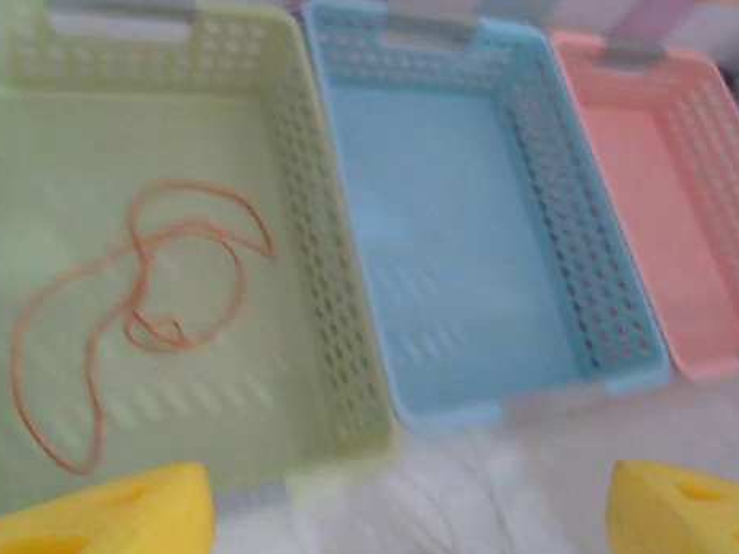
**Question:** For someone facing the lens head-on, which arm, right or left, could reach the blue basket @ column 503, row 283 without crossing their body? Format: JSON
**Answer:** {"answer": "left"}

**Question:** Would you be wrong to say the blue basket @ column 503, row 283 is in neither the centre nor the left of the picture? Format: JSON
**Answer:** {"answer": "no"}

